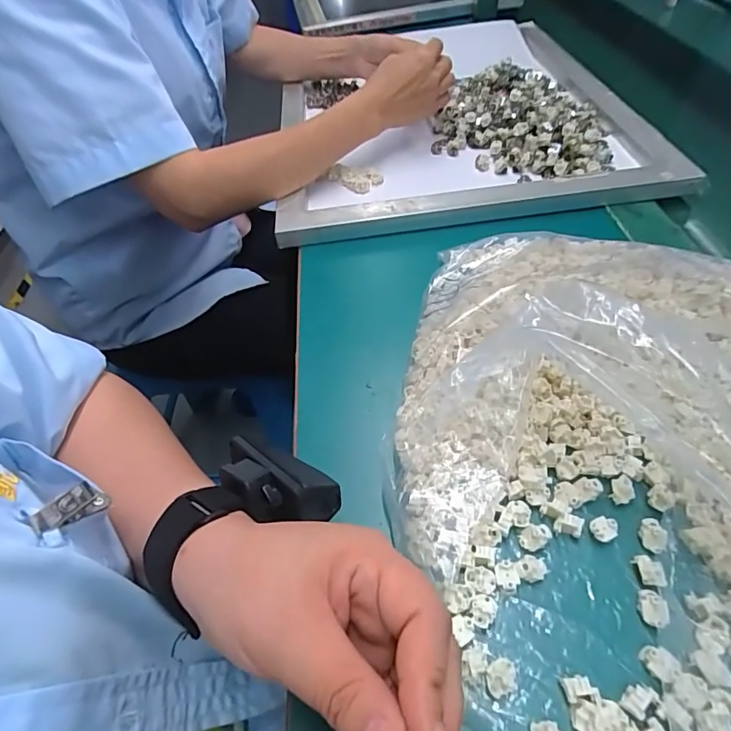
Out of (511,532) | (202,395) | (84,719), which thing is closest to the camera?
(84,719)

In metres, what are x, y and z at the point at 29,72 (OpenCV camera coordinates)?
(-0.273, -0.238, 0.382)

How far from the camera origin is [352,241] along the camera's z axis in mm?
475

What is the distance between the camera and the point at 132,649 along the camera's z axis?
211mm

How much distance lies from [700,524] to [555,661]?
0.112 meters

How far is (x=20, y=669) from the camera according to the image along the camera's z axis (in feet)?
0.544

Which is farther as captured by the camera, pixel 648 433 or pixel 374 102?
pixel 374 102

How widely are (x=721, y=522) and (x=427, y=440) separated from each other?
0.165m

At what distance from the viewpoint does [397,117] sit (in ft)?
1.712

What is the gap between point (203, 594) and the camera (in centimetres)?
18.4

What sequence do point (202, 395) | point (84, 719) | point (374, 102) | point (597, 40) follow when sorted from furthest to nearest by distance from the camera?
point (597, 40) > point (202, 395) > point (374, 102) > point (84, 719)

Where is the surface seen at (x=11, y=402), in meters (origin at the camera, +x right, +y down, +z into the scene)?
(-0.177, 0.018, 0.240)

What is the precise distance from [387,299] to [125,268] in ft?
1.164

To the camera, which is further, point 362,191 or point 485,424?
point 362,191

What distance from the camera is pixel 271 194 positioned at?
1.601 feet

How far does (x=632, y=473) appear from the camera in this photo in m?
0.290

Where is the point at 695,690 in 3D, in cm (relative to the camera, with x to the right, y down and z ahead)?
(14.8, 14.5, 21.8)

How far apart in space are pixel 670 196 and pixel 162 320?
61.1 cm

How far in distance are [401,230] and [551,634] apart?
0.358m

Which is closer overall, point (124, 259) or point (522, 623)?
point (522, 623)

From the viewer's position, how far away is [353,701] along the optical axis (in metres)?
0.156

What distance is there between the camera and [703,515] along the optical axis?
26.9 centimetres

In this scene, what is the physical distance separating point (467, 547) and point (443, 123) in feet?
1.711
